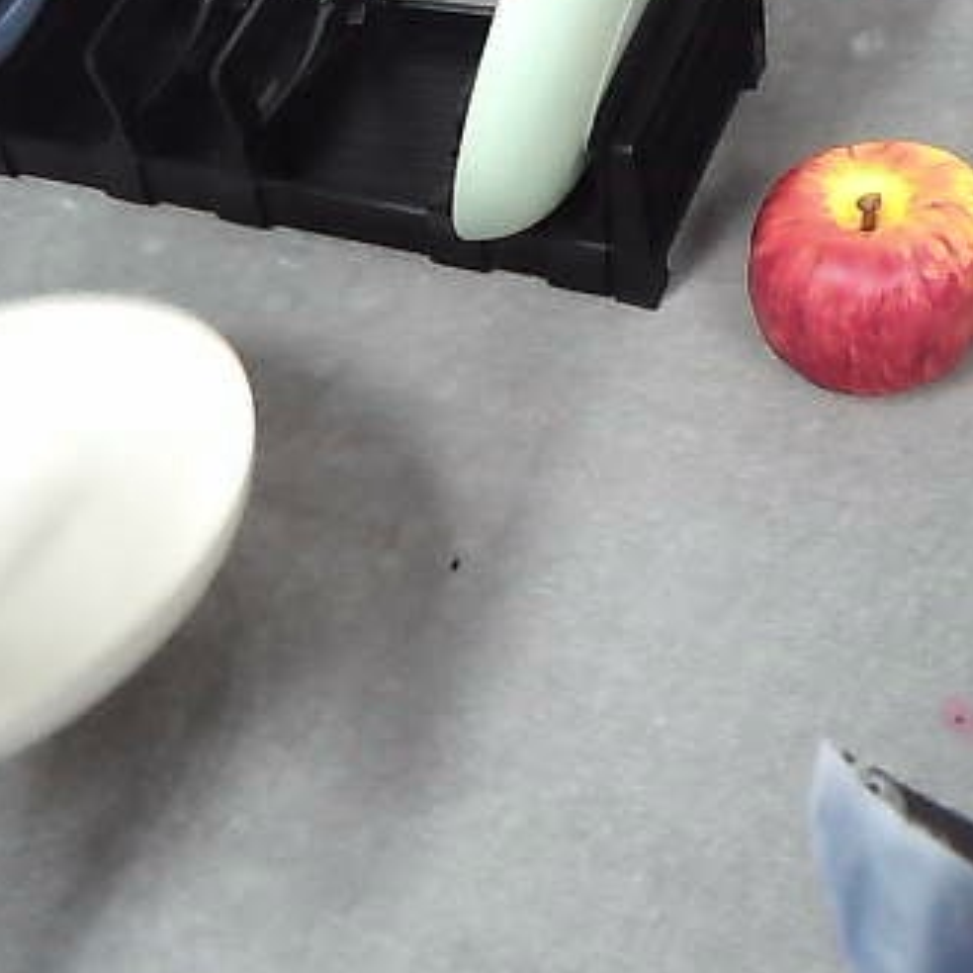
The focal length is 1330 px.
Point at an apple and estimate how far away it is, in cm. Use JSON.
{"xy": [879, 235], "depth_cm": 38.2}
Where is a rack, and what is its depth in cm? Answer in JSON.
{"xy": [298, 96], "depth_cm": 53.4}
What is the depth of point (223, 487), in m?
0.398
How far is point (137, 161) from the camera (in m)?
0.543
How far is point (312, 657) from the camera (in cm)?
43.9
